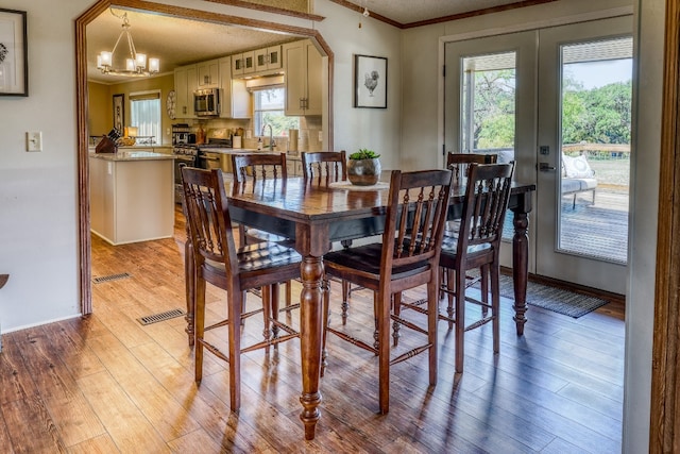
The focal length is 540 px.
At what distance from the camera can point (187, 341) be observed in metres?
3.03

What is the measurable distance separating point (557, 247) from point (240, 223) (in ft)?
8.79

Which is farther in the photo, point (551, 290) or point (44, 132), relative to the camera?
point (551, 290)

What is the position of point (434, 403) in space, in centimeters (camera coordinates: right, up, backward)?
(41, -77, -236)

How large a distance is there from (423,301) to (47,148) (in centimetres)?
238

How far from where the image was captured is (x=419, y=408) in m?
2.31

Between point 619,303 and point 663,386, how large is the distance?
2.73 meters

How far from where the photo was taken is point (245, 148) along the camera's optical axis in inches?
311

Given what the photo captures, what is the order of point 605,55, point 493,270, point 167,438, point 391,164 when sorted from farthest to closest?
point 391,164
point 605,55
point 493,270
point 167,438

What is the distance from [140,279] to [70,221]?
1.07m

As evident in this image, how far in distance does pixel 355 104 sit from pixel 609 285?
2548 mm

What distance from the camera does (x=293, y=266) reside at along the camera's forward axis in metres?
2.39

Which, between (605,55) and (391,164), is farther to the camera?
(391,164)

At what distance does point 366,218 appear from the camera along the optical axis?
2.29 m

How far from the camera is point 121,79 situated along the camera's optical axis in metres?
11.2

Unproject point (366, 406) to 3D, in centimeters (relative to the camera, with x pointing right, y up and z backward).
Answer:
(11, -78, -234)

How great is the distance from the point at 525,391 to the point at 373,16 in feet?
11.8

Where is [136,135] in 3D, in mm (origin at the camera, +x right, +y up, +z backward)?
(-3645, 1637, -9695)

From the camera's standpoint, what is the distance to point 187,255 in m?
2.92

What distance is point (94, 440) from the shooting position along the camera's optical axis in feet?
6.77

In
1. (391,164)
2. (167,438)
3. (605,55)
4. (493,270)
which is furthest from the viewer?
(391,164)

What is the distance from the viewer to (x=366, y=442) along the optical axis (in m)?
2.06
